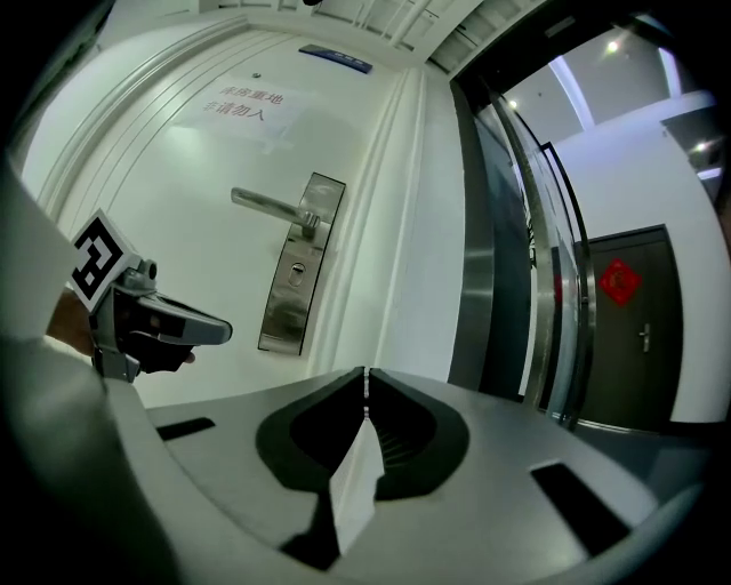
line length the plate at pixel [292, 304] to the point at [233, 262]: 0.121 metres
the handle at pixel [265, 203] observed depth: 0.196 metres
